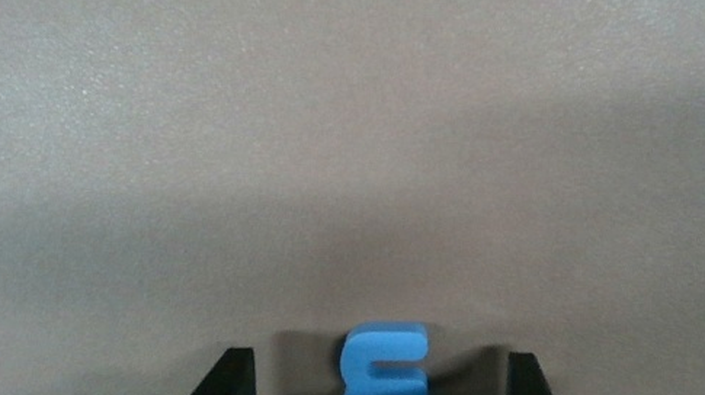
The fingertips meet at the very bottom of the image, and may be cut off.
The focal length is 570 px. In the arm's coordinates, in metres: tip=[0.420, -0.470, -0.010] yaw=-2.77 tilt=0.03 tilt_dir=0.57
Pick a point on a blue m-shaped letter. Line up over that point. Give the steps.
Blue m-shaped letter: at (384, 389)
Where the gripper would land: (380, 390)
Gap right in the picture ~ 0.002 m
Gap up in the picture ~ 0.005 m
Picture right, in the arm's axes = (cos(yaw), sin(yaw)) = (cos(-2.77), sin(-2.77)) = (-0.932, -0.363)
Picture up, in the arm's axes = (-sin(yaw), cos(yaw)) = (0.363, -0.932)
Move = gap right * picture right + gap up * picture up = 0.002 * (-0.932, -0.363) + 0.005 * (0.363, -0.932) = (0.000, -0.005) m
Target = tip + move = (0.420, -0.470) + (0.000, -0.005) = (0.420, -0.475) m
Length of the move = sqrt(0.000**2 + (-0.005)**2) = 0.005 m
Lined up to begin with (within 0.02 m)? 0.005 < 0.02, so yes
